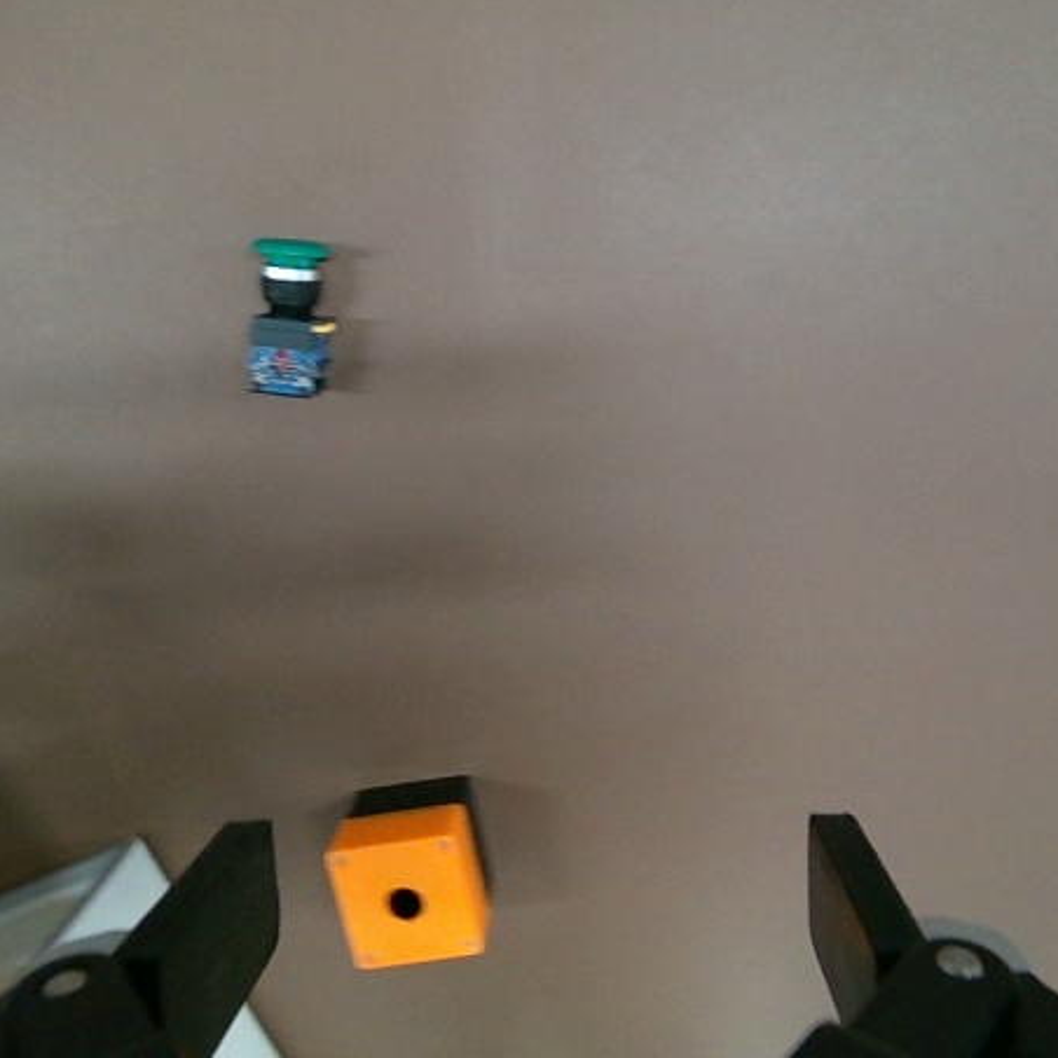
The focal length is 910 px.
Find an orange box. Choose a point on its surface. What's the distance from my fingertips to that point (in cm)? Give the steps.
Where the fingertips would meet: pixel (542, 829), depth ~ 16.4 cm
Orange box: pixel (406, 876), depth ~ 49.9 cm
Forward = object depth - fingertip depth = 49.9 - 16.4 = 33.5 cm
Right of the fingertips ~ -9.8 cm
Down from the fingertips ~ 14.9 cm
Straight-line distance = sqrt(forward**2 + right**2 + down**2) = sqrt(33.5**2 + (-9.8)**2 + 14.9**2) = 38.0 cm
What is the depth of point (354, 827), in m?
0.519
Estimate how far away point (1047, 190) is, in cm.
46.7
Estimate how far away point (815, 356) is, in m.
0.489
